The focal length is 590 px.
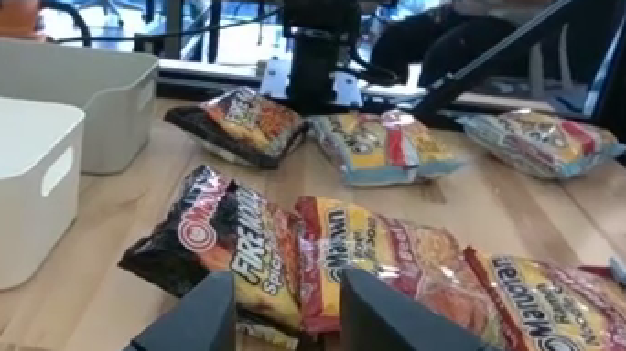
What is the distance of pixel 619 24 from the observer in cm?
75.7

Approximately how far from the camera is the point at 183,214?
352 millimetres

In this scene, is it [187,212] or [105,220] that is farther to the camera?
[105,220]

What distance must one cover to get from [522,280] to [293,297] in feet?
0.48

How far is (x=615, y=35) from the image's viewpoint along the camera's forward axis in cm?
75.9

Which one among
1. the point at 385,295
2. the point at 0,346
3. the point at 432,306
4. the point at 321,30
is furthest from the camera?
the point at 321,30

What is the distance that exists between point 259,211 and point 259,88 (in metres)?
0.41

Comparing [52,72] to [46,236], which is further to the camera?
[52,72]

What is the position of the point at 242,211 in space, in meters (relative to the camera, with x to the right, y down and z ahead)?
(-0.047, 0.023, 0.380)

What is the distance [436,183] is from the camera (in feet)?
1.99

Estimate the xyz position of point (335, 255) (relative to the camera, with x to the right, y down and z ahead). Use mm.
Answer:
(13, 51, 382)

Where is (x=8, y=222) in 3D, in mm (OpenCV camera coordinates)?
(-182, 28, 332)

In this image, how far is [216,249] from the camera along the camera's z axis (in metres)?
0.34

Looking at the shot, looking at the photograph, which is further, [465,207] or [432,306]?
[465,207]

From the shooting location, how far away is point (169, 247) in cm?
33.1

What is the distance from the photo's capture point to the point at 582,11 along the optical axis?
734mm

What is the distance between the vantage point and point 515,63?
76.5 centimetres

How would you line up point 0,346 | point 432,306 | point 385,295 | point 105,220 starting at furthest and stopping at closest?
point 105,220 > point 432,306 > point 0,346 > point 385,295

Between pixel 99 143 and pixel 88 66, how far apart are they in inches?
5.28

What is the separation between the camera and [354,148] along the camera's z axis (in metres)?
0.59

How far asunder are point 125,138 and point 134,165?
0.125 feet

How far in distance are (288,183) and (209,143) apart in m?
0.09

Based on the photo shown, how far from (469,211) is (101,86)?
385 mm
